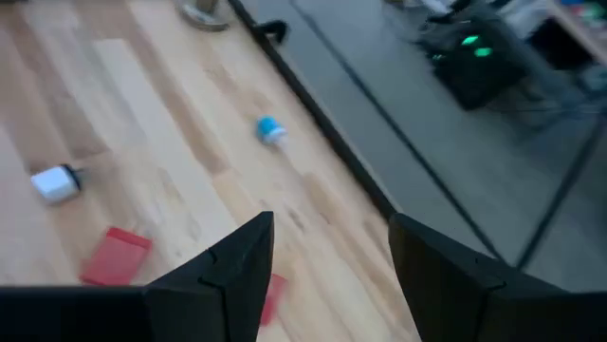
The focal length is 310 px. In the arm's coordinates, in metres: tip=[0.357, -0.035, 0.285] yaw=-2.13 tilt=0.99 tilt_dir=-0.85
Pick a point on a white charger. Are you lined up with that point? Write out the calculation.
White charger: pixel (55, 181)
Going straight down, the gripper lands at: (208, 322)
Error right in the image ≈ -0.183 m
Error up in the image ≈ 0.120 m
Image right, in the arm's axes = (cos(yaw), sin(yaw)) = (cos(-2.13), sin(-2.13)) = (-0.531, -0.848)
Image up, in the arm's axes = (-sin(yaw), cos(yaw)) = (0.848, -0.531)
Move = error right * image right + error up * image up = -0.183 * (-0.531, -0.848) + 0.120 * (0.848, -0.531) = (0.199, 0.091) m
Target = tip + move = (0.357, -0.035) + (0.199, 0.091) = (0.556, 0.056) m
Length of the move = sqrt(0.199^2 + 0.091^2) = 0.219 m
Lined up (within 0.02 m)? 0.219 >= 0.02, so no
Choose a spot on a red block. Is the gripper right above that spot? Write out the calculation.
Red block: pixel (117, 260)
Going straight down, the gripper lands at: (208, 322)
Error right in the image ≈ -0.103 m
Error up in the image ≈ 0.048 m
Image right, in the arm's axes = (cos(yaw), sin(yaw)) = (cos(-2.13), sin(-2.13)) = (-0.531, -0.848)
Image up, in the arm's axes = (-sin(yaw), cos(yaw)) = (0.848, -0.531)
Move = error right * image right + error up * image up = -0.103 * (-0.531, -0.848) + 0.048 * (0.848, -0.531) = (0.095, 0.062) m
Target = tip + move = (0.357, -0.035) + (0.095, 0.062) = (0.452, 0.027) m
Length of the move = sqrt(0.095^2 + 0.062^2) = 0.113 m
Lined up (within 0.02 m)? 0.113 >= 0.02, so no
